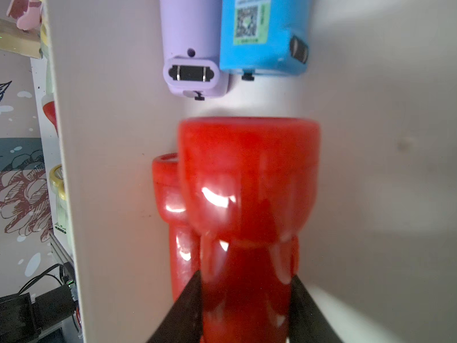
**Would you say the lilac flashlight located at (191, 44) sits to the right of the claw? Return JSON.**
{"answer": false}

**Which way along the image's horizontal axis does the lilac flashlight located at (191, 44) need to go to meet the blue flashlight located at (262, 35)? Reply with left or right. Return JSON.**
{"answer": "right"}

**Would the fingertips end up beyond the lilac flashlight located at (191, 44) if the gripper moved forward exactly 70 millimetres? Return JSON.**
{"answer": true}

